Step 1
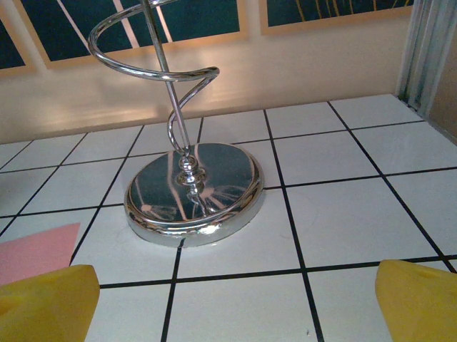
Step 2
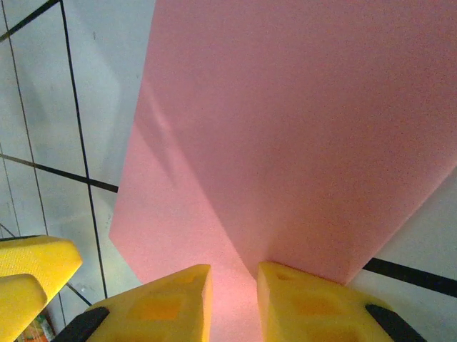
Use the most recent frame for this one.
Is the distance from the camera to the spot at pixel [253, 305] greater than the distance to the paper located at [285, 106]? yes
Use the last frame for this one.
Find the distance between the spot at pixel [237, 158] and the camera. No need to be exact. 9 centimeters
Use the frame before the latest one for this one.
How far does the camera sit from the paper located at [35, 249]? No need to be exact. 27 centimeters
